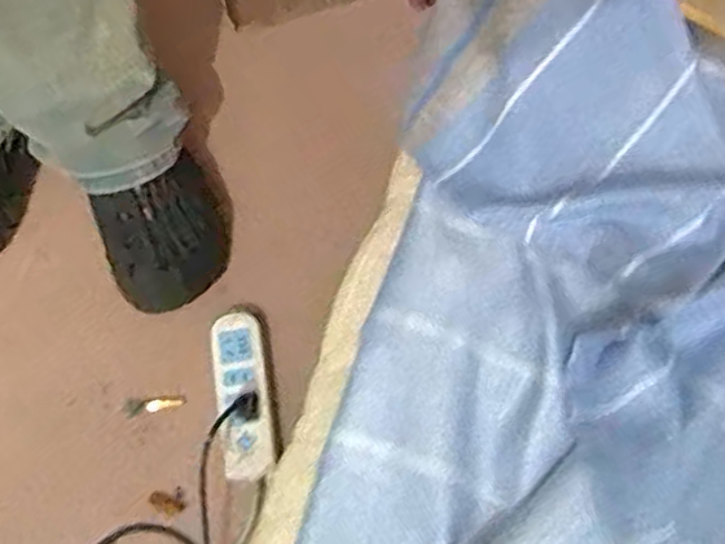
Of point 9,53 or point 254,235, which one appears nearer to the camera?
point 9,53

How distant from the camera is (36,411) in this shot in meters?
0.82

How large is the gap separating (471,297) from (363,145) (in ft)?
2.42

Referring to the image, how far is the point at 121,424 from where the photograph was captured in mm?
805

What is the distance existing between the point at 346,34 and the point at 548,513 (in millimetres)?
862

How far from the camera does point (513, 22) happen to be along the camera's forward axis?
0.40 meters

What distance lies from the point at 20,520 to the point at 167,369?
0.685 feet

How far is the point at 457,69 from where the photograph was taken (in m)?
0.41

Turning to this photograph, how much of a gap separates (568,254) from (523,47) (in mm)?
111

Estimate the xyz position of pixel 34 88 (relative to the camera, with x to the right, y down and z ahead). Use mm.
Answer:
(-294, -164, 704)

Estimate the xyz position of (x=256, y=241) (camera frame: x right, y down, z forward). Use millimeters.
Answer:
(-147, -43, 1082)

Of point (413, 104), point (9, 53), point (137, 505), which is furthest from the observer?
point (137, 505)

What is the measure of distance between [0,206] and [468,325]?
0.65 metres

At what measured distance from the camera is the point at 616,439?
1.074 feet

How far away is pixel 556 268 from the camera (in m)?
0.37

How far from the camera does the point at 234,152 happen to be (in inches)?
42.96

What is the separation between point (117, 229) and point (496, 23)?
0.52 m

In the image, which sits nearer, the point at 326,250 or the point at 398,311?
the point at 398,311

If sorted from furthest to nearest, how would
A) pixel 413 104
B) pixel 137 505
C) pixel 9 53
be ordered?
pixel 137 505, pixel 9 53, pixel 413 104

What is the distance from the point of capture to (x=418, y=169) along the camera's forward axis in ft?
1.34

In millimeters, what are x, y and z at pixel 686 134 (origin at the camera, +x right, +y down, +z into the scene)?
(160, -68, 369)

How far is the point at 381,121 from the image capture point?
3.519 ft
